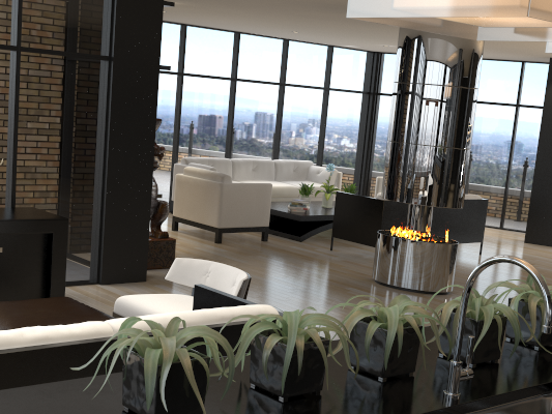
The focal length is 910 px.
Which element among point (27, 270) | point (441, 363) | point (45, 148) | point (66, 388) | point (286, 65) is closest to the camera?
point (66, 388)

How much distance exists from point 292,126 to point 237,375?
12662 mm

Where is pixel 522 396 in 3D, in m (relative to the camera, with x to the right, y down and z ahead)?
(0.71, 0.55, 2.61)

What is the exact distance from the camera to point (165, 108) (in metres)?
13.4

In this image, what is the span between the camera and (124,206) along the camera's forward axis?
8.37 m

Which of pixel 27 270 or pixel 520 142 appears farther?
pixel 520 142

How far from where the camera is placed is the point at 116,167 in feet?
27.1

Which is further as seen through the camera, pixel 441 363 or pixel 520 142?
pixel 520 142

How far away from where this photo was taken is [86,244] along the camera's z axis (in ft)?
27.2

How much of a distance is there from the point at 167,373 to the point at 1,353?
1776mm

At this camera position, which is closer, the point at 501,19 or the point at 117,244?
the point at 501,19

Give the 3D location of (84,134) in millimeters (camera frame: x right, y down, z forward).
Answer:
(-1689, -639, 8122)

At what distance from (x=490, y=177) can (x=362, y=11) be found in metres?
13.3

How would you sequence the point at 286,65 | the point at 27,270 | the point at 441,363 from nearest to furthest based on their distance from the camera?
the point at 441,363 → the point at 27,270 → the point at 286,65

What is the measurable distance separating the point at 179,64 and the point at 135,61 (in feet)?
17.2

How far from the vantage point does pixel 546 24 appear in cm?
238

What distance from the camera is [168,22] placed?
13135 millimetres

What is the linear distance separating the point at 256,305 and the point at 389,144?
5144mm

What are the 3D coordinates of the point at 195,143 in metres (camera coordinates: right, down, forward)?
(-1.21, -0.95, 13.81)

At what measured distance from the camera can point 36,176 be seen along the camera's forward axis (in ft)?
25.8

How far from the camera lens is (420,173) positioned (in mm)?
9131

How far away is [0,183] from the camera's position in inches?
302

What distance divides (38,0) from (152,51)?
1.12 meters
